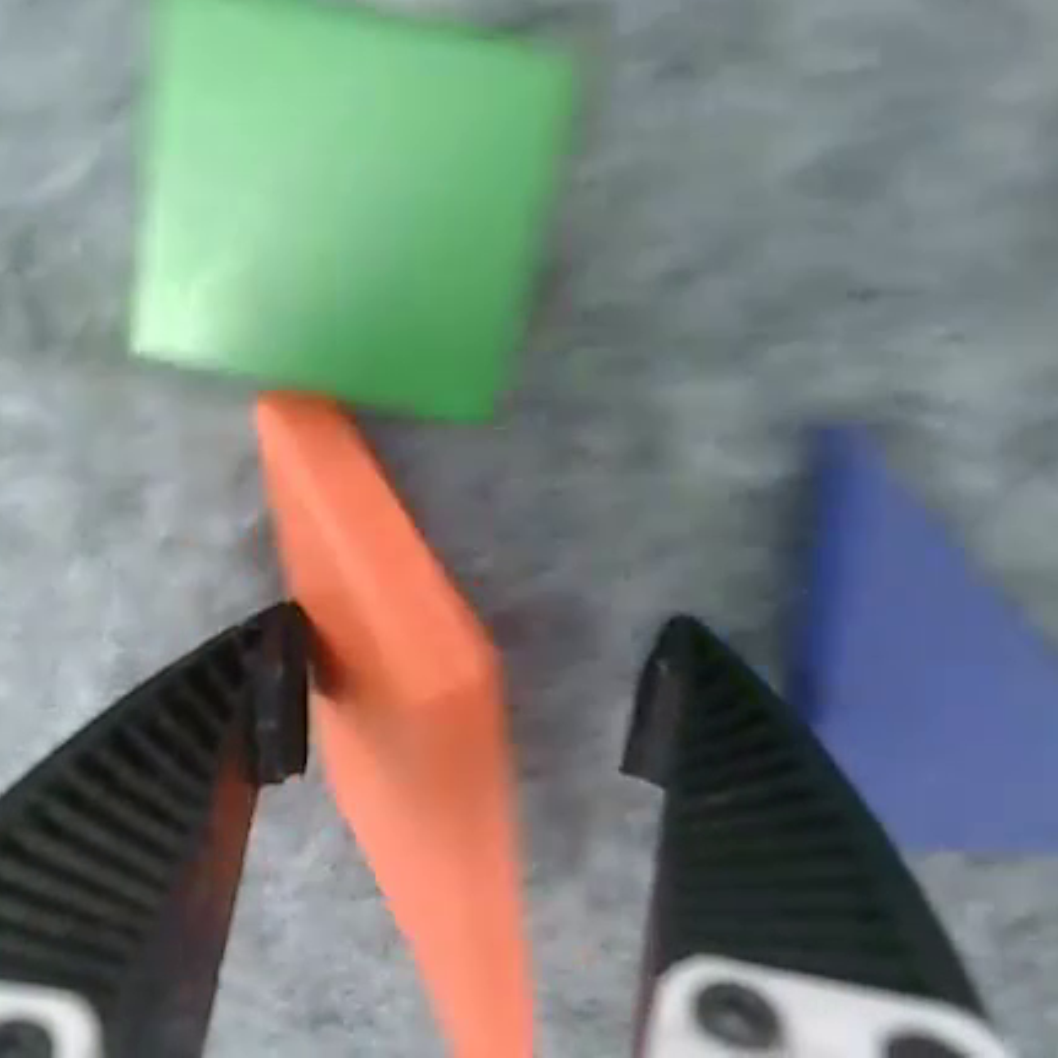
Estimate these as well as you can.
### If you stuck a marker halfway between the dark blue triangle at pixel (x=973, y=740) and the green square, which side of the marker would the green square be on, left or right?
Left

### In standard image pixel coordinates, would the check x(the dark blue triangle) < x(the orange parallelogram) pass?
No

